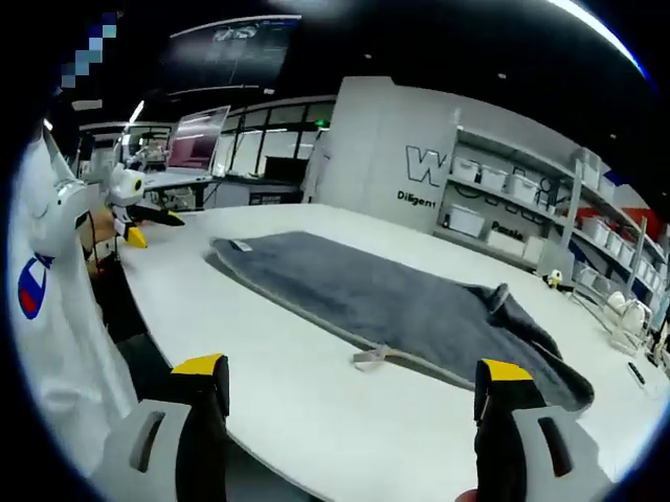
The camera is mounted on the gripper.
the spot at pixel (249,259) z distance from camera: 0.37 m.
the spot at pixel (450,207) z distance from camera: 2.19 m.
the spot at pixel (443,126) z distance from camera: 2.30 m.
the spot at pixel (409,443) z distance from camera: 0.13 m.
